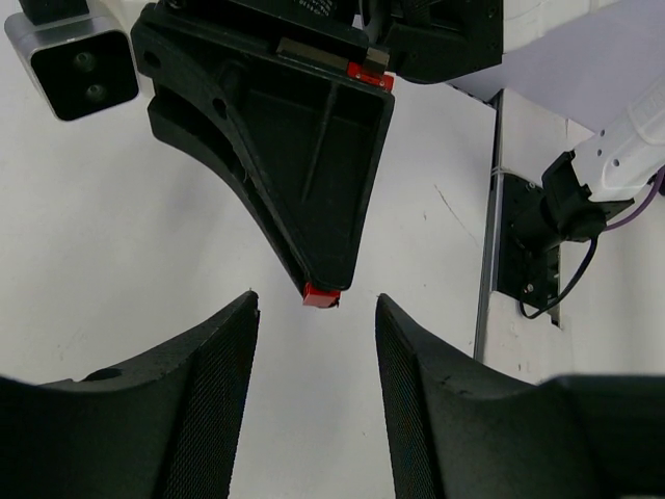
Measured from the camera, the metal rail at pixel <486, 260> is 52.6 centimetres away.
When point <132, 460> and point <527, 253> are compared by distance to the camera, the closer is point <132, 460>.
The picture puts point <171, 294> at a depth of 38.3 centimetres.
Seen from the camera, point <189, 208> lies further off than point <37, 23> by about 26.1 centimetres.
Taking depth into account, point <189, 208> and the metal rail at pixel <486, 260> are 36.9 centimetres apart.
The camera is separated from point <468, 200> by 56.3 centimetres.
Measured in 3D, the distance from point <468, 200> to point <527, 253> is 10.5 centimetres.
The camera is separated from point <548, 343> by 50.7 centimetres.
